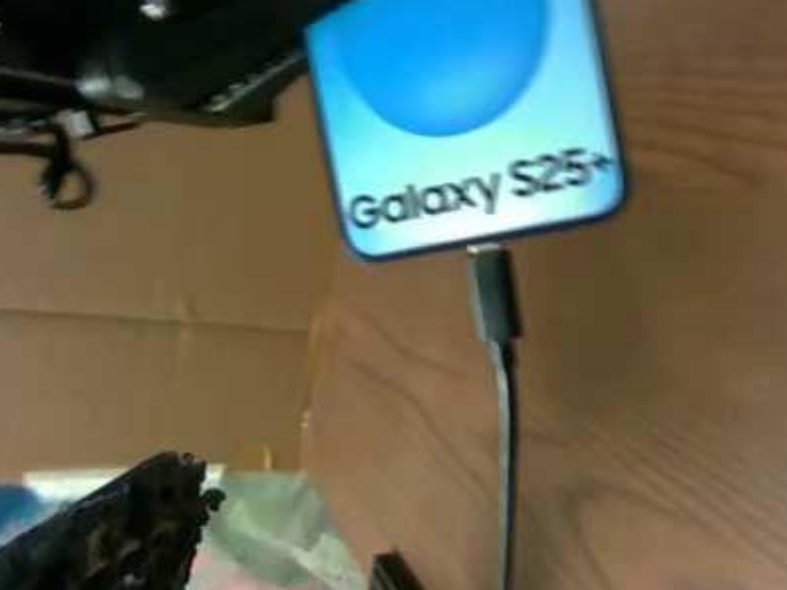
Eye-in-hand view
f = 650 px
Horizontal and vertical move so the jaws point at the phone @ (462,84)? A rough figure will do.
Left by 8 millimetres and up by 44 millimetres.
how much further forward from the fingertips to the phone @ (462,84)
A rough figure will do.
About 85 millimetres.
